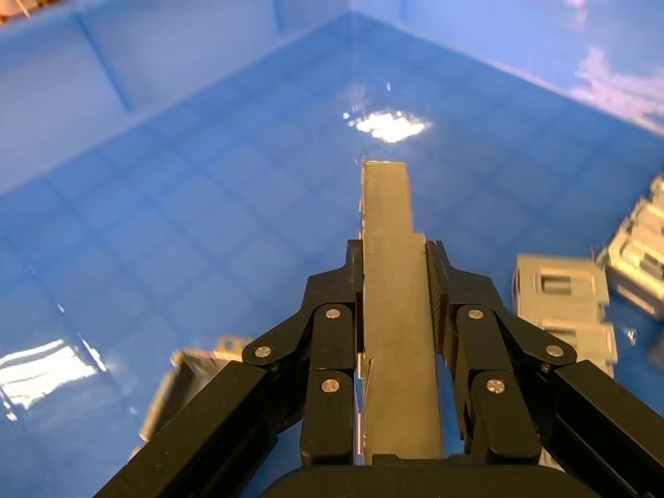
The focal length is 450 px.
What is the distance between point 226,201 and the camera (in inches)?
9.83

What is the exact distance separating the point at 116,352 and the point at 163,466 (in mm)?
140

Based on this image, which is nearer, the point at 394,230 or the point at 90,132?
the point at 394,230

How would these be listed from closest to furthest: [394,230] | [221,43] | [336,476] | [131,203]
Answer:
[336,476], [394,230], [131,203], [221,43]

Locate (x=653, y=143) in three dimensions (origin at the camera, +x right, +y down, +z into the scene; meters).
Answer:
(0.181, -0.060, 0.240)

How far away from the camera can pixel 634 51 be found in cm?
23.3

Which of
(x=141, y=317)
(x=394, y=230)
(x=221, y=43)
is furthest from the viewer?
(x=221, y=43)

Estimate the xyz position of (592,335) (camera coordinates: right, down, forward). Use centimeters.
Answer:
(9.7, 3.2, 16.0)

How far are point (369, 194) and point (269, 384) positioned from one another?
94 millimetres

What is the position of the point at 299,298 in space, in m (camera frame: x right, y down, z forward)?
(-0.015, 0.023, 0.208)

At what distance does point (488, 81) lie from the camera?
289mm

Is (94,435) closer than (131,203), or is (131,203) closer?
(94,435)

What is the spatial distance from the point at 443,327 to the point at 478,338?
0.024 meters

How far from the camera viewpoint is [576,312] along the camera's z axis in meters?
0.167

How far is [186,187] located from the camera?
0.260 m

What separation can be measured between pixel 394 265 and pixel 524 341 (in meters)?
0.056

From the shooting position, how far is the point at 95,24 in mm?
257

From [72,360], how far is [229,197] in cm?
10.6

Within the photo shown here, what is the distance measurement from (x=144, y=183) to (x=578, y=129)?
9.94 inches

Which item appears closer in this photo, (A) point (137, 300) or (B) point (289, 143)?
(A) point (137, 300)

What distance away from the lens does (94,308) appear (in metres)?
0.218

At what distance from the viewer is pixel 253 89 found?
1.013ft

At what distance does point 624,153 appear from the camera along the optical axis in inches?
9.38
